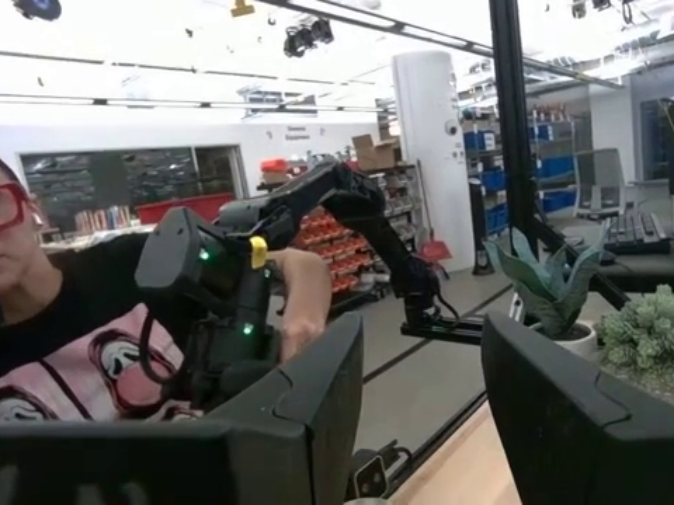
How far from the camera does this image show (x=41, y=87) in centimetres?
425.5

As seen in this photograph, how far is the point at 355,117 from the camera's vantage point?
581.1 cm

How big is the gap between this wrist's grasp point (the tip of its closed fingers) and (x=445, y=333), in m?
0.908

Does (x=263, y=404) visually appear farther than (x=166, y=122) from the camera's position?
No

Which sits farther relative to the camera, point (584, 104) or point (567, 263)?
point (584, 104)

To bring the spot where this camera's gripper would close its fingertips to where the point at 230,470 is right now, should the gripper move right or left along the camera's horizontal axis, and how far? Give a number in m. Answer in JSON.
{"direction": "left", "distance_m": 0.029}

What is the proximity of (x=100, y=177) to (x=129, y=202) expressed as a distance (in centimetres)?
33.5

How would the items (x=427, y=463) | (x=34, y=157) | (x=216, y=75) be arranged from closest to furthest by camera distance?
(x=427, y=463) < (x=34, y=157) < (x=216, y=75)

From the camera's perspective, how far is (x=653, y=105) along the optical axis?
15.302 ft

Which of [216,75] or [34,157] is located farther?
[216,75]

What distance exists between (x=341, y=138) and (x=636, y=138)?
3.423 meters

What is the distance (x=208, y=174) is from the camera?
16.519ft

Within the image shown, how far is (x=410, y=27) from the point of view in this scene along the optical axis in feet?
15.749

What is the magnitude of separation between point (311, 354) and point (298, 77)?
5.763 m

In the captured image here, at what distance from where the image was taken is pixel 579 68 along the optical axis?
15.911ft

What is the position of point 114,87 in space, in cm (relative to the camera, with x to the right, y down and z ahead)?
(-213.0, -159.0, 458.8)

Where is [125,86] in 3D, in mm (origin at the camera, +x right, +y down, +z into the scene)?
(-2049, -1624, 4639)

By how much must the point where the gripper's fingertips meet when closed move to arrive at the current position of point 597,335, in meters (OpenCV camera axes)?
(0.364, 0.105, 0.529)

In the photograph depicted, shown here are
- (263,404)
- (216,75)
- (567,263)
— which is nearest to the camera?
(263,404)

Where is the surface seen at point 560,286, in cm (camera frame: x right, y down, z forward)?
(34.2, 5.3, 66.4)

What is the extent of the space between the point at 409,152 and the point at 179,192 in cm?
250.5

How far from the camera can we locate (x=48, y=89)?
4.289 m

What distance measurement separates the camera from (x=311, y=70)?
17.980 ft

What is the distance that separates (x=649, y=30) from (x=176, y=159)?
17.154 feet

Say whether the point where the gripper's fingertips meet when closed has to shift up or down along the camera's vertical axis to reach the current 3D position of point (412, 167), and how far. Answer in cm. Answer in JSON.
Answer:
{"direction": "up", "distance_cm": 99.0}

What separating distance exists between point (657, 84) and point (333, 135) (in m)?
3.719

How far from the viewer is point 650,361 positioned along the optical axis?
0.555 metres
